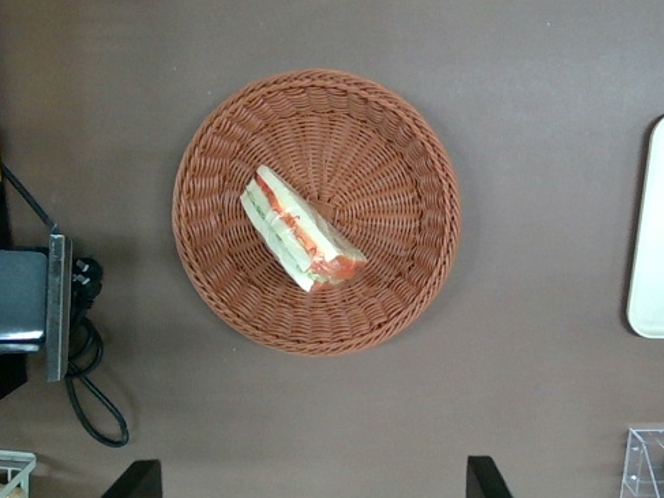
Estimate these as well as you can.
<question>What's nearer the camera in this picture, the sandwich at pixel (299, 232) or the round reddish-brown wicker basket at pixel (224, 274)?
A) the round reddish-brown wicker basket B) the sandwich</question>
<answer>B)</answer>
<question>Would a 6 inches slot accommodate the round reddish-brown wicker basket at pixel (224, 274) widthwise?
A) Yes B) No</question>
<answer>B)</answer>
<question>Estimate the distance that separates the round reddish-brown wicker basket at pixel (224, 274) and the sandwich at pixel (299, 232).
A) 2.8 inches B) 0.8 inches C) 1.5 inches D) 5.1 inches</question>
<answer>D)</answer>
